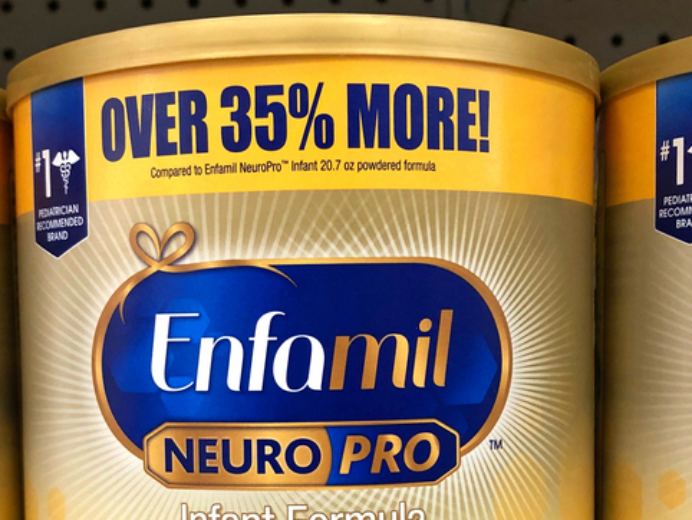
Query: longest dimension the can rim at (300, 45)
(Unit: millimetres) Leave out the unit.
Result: 119
